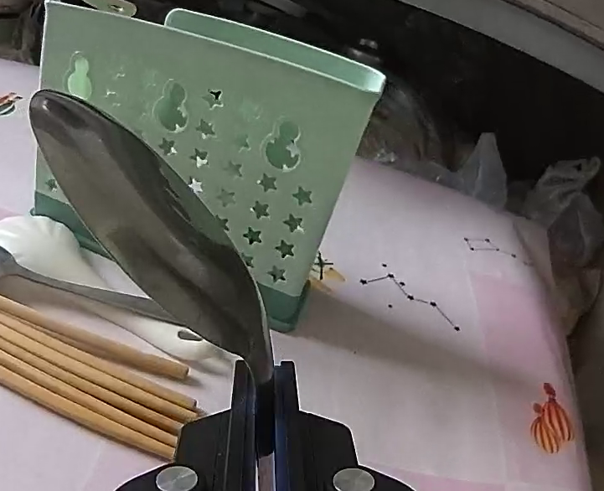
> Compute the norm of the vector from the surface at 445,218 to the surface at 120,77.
12.9 inches
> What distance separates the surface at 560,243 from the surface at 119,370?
21.9 inches
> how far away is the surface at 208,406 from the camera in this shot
9.0 inches
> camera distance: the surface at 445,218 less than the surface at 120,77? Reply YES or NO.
NO
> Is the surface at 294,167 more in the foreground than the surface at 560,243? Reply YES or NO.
YES
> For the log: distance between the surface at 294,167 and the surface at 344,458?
6.9 inches
